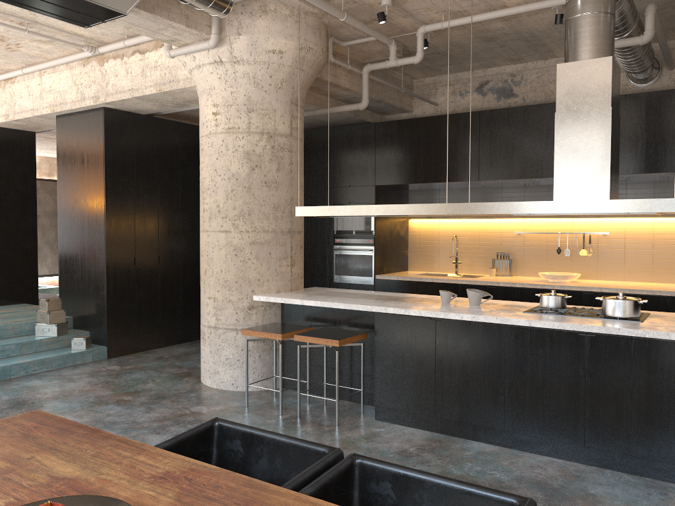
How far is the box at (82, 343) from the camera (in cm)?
694.6
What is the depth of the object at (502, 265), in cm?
788.5
